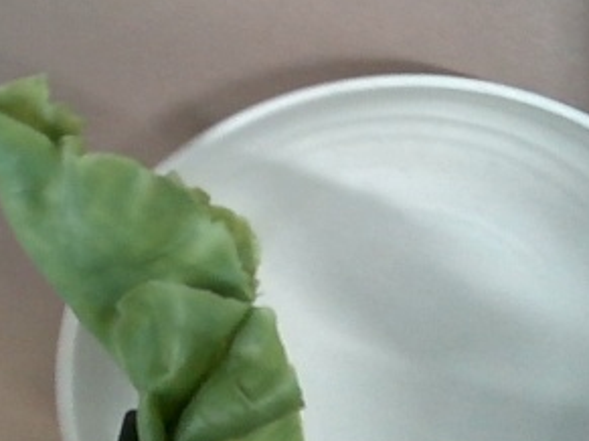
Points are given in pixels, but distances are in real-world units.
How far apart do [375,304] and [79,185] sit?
123 mm

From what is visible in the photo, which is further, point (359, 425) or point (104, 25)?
point (359, 425)

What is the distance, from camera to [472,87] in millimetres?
202

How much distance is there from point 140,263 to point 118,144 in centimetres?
10.4

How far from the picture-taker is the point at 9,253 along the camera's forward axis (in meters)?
0.248

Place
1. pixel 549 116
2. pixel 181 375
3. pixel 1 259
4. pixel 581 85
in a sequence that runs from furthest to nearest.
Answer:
pixel 1 259
pixel 581 85
pixel 549 116
pixel 181 375

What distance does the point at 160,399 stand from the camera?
0.454 ft

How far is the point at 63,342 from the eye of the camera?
0.226m

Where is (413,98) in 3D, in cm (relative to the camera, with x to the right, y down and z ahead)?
(3.0, -3.2, 20.6)

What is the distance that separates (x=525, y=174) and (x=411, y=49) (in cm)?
4.6

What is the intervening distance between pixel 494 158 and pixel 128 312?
0.118 m

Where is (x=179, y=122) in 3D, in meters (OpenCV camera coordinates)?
(-0.035, -0.029, 0.231)

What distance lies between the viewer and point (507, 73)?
22.3 cm

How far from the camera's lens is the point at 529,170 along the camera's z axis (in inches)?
8.49

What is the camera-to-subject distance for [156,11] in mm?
222

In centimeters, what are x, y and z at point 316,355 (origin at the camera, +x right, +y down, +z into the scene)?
(0.6, 4.1, 24.3)

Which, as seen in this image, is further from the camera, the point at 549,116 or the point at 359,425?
the point at 359,425

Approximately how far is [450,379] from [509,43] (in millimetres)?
100

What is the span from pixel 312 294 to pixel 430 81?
73mm

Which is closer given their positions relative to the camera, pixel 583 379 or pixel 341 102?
pixel 341 102

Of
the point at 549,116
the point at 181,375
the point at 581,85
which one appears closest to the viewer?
the point at 181,375

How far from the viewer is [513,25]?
0.219 metres

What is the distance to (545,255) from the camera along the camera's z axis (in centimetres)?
22.8
